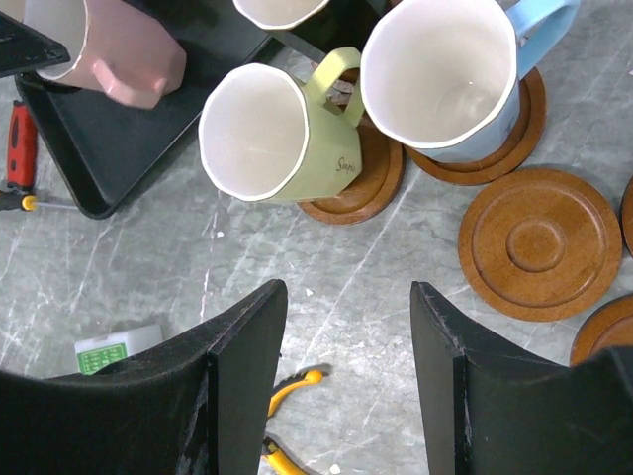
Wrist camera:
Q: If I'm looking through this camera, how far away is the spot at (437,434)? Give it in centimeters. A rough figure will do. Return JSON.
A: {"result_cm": 9}
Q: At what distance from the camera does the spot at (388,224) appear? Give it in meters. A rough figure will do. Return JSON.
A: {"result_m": 0.35}
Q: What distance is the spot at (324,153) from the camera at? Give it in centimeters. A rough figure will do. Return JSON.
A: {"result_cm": 27}
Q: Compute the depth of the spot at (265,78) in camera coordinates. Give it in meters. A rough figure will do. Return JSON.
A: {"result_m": 0.27}
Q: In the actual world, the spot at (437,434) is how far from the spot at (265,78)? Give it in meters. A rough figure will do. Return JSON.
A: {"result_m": 0.23}
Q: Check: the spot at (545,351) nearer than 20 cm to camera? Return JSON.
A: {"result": false}
